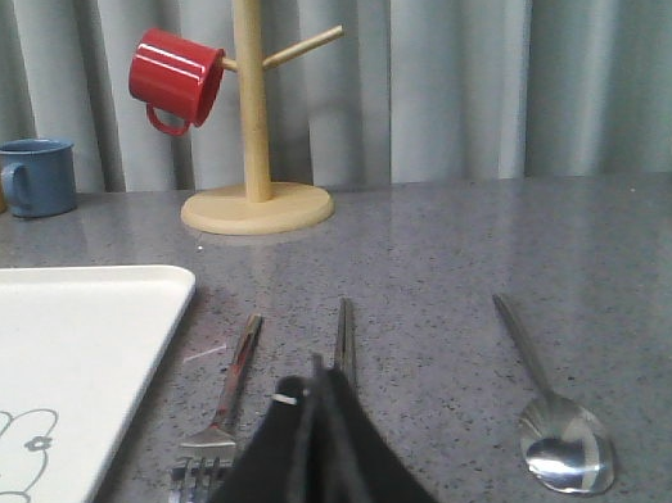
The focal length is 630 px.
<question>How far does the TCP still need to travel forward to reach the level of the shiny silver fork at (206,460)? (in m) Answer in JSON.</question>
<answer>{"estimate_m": 0.123}</answer>
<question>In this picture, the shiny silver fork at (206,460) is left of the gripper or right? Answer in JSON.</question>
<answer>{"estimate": "left"}</answer>
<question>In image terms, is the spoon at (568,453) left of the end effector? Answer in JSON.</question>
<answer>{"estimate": false}</answer>
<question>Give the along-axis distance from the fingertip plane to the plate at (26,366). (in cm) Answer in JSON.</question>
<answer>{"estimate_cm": 20.9}</answer>
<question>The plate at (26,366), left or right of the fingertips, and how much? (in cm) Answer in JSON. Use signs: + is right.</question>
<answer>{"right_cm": -15.8}</answer>
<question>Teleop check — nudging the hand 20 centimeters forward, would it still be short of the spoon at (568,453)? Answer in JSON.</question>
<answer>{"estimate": false}</answer>
